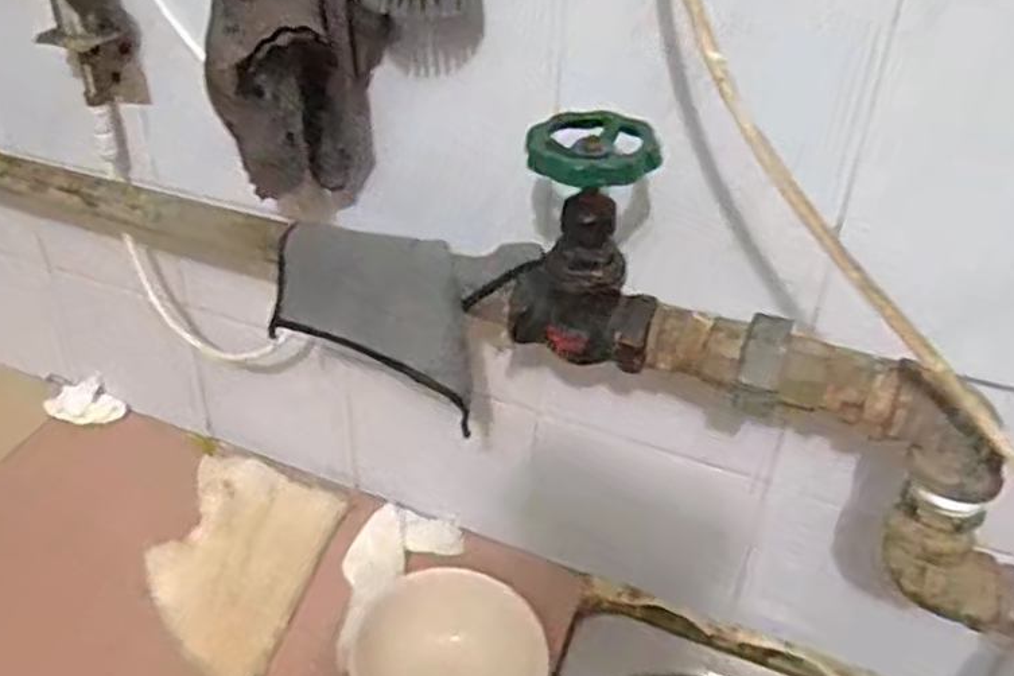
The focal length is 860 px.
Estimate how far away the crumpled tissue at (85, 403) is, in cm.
81.7
